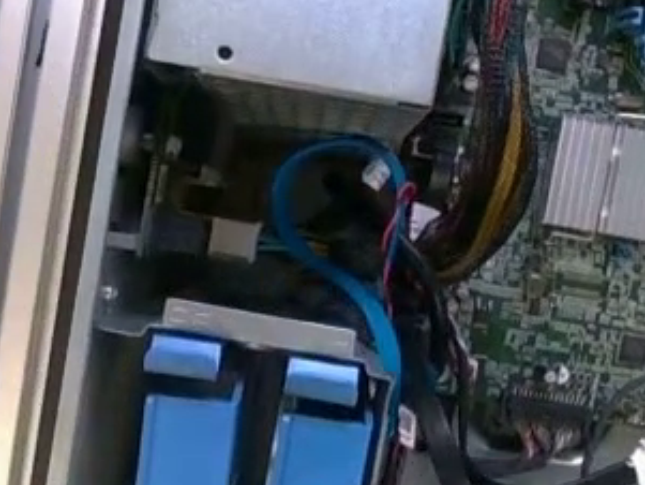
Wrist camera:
measured depth of point [376, 177] (centimeters) = 26
point [331, 177] range from camera (centimeters) = 27
point [429, 415] depth (from camera) (centimeters) = 23
deeper object, point [346, 475] vs point [553, 56] = point [553, 56]
